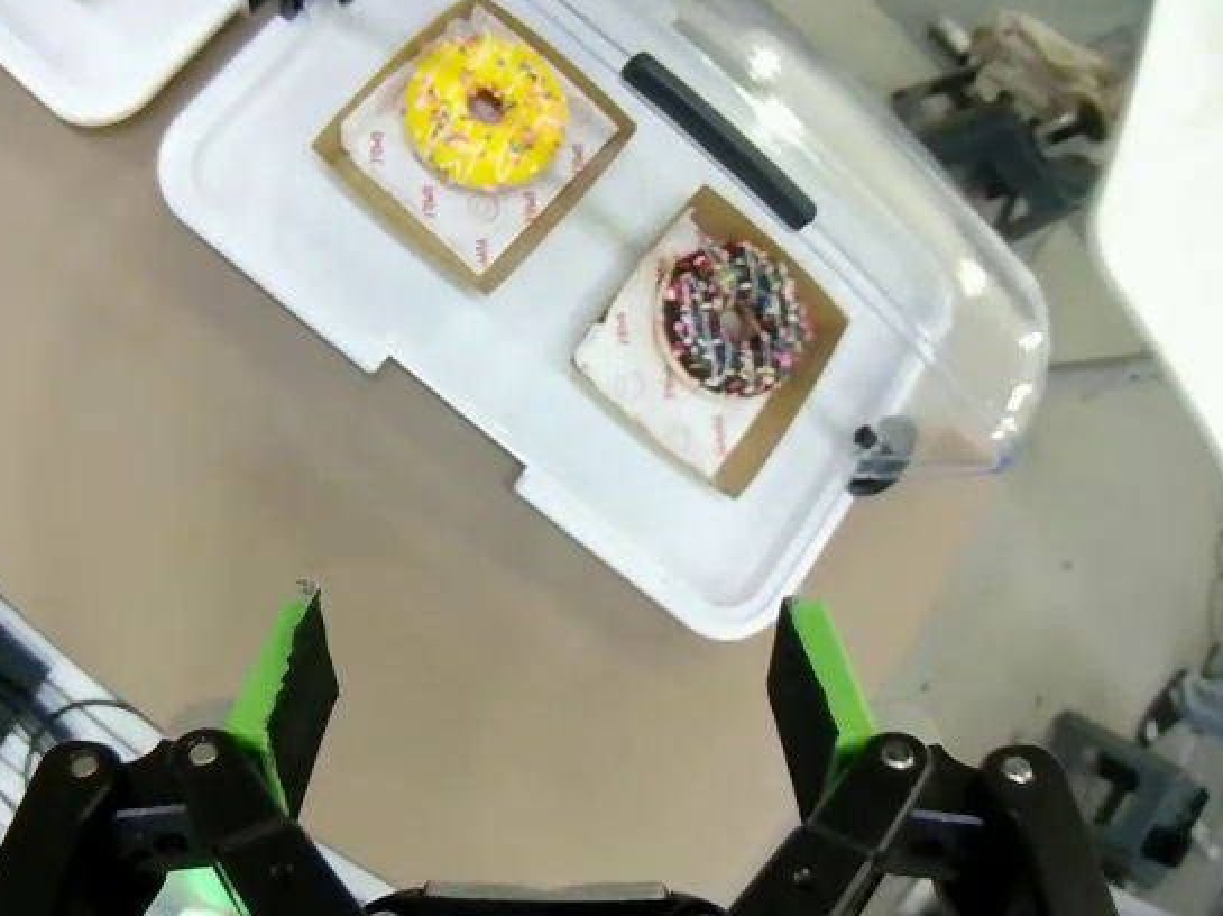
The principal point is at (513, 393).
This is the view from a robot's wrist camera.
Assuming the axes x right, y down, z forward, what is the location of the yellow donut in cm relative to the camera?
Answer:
(-1.8, -17.5, 45.5)
